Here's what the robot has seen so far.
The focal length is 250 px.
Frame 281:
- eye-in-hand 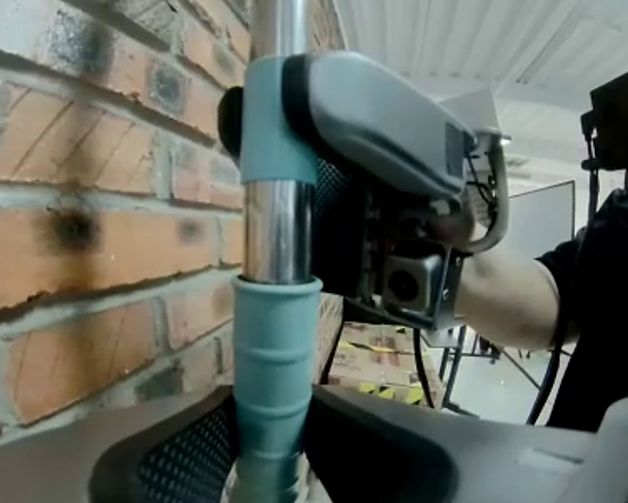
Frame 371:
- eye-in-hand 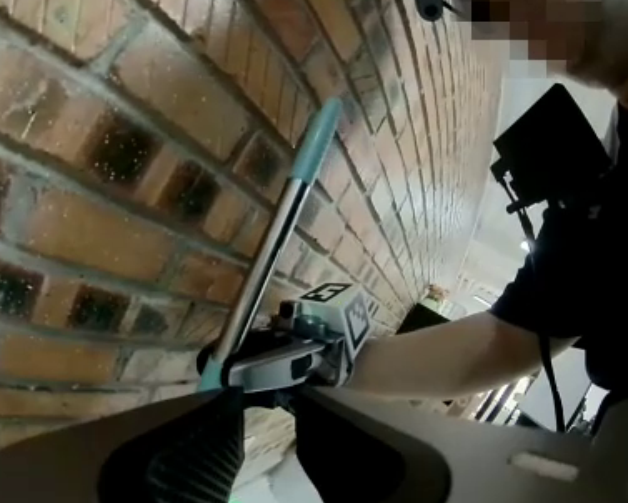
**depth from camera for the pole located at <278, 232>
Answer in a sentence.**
Measured from the camera, the pole located at <278, 232> is 19.2 cm away.

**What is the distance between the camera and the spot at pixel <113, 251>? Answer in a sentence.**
The spot at pixel <113, 251> lies at roughly 15.4 cm from the camera.

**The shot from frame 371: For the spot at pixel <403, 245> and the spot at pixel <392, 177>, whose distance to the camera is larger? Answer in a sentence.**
Of the spot at pixel <403, 245> and the spot at pixel <392, 177>, the one farther from the camera is the spot at pixel <403, 245>.

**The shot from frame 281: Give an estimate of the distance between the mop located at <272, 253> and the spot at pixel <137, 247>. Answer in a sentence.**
Measured in 3D, the distance from the mop located at <272, 253> to the spot at pixel <137, 247> is 12.8 cm.

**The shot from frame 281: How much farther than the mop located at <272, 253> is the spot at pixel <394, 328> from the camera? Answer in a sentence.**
Compared with the mop located at <272, 253>, the spot at pixel <394, 328> is farther from the lens by 129.9 cm.

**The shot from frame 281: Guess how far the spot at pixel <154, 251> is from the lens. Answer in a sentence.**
The distance between the lens and the spot at pixel <154, 251> is 15.9 cm.

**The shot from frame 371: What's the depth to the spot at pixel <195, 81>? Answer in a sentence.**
The spot at pixel <195, 81> sits 15.2 cm from the camera.

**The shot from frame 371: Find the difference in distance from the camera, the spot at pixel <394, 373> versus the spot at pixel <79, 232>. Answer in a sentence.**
From the camera, the spot at pixel <394, 373> is more distant than the spot at pixel <79, 232> by 15.9 cm.

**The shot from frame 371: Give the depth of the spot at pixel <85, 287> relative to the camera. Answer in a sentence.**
The distance from the camera to the spot at pixel <85, 287> is 14.3 cm.

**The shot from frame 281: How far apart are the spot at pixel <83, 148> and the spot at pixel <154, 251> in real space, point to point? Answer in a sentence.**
The direct distance between the spot at pixel <83, 148> and the spot at pixel <154, 251> works out to 8.4 cm.

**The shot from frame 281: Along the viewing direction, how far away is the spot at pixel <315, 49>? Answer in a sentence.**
The range from the camera to the spot at pixel <315, 49> is 62.5 cm.

